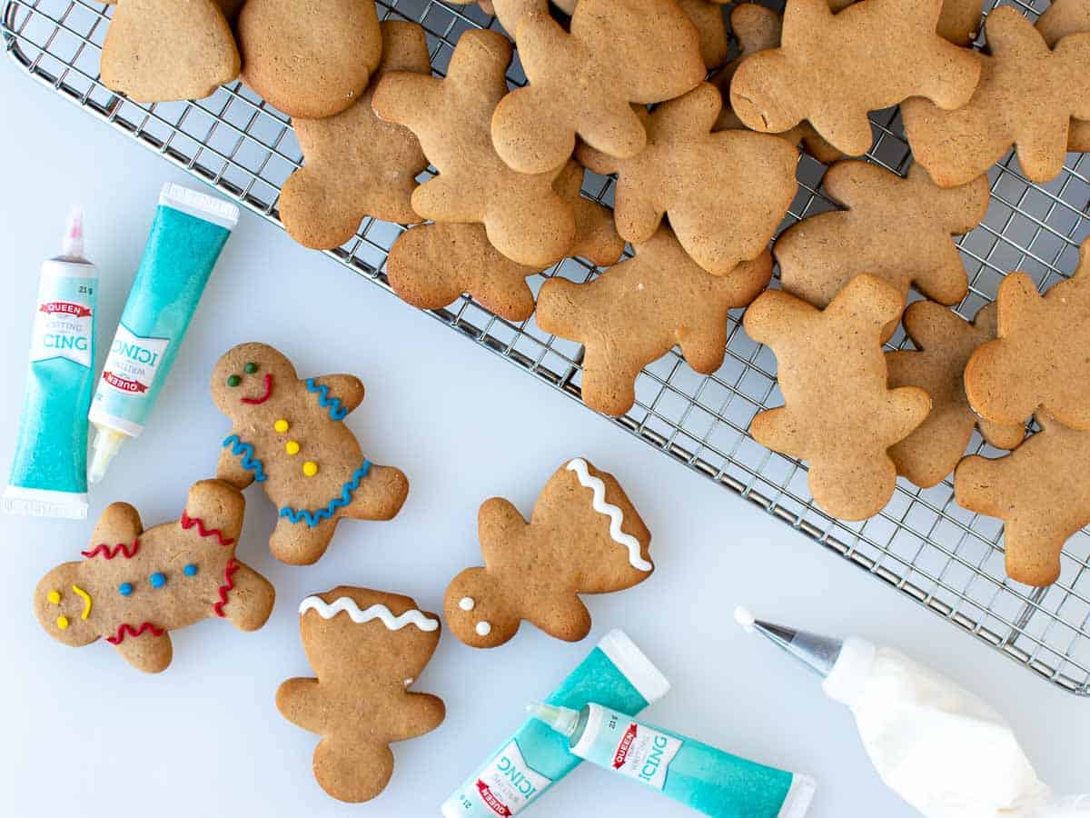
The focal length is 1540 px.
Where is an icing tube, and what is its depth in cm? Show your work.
Position in the image: (157, 313)
Edge pixels: (92, 481), (203, 193)
Span in pixels = √((203 − 92)² + (481 − 193)²) = 309 px
True span ≈ 10.2 cm
Depth = focal length × true span ÷ span in pixels = 1540 × 10.2 ÷ 309 = 50.8 cm
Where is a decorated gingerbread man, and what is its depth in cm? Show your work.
Position in the image: (156, 580)
Edge pixels: (38, 620), (232, 552)
Span in pixels = √((232 − 38)² + (620 − 552)²) = 206 px
True span ≈ 6.9 cm
Depth = focal length × true span ÷ span in pixels = 1540 × 6.9 ÷ 206 = 51.6 cm
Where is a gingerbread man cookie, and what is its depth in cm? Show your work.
Position in the image: (837, 393)
Edge pixels: (819, 310), (859, 519)
Span in pixels = √((859 − 819)² + (519 − 310)²) = 213 px
True span ≈ 6.5 cm
Depth = focal length × true span ÷ span in pixels = 1540 × 6.5 ÷ 213 = 47.0 cm
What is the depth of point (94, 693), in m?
0.536
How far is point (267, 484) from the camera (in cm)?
51.4
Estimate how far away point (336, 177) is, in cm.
47.5
